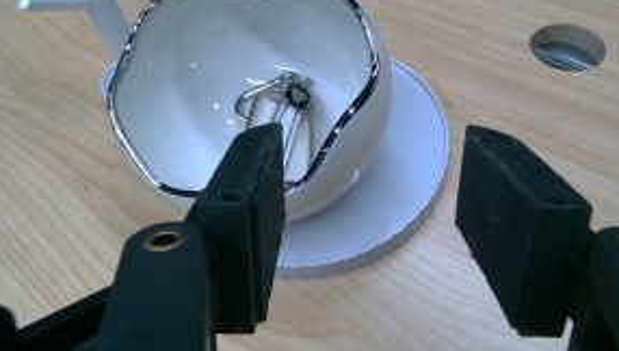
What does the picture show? A white bowl with a wavy, dark shiny rim holds a metal object and sits on a round pale base on a wood-grain table, with black gripper jaws in front.
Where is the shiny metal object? Inside the white bowl.
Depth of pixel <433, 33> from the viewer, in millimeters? Approx. 342 mm
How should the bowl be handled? Grip it gently by the rim and keep it level so that nothing inside falls out.
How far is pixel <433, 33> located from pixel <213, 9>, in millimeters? Approx. 171 mm
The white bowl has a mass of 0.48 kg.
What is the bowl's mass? The bowl's mass is 0.48 kg.
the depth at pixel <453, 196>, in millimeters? Approx. 265 mm
